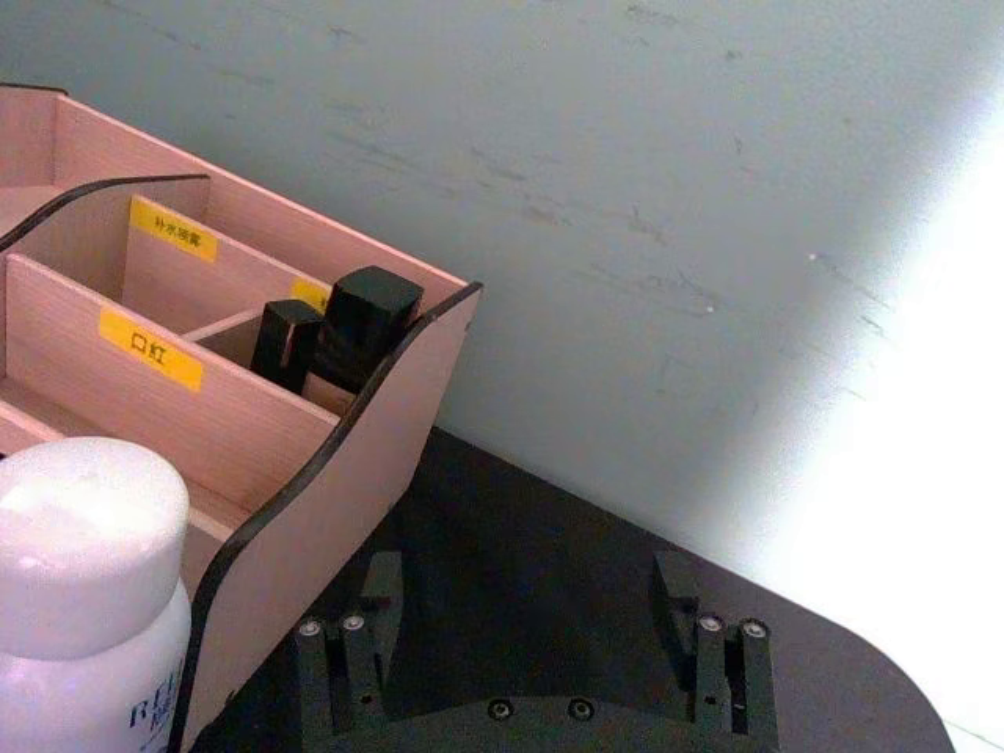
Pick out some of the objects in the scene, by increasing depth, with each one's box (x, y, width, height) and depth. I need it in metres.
1. white plastic bottle: [0, 438, 190, 315]; 0.107 m
2. pink wooden organizer: [0, 85, 480, 666]; 0.307 m

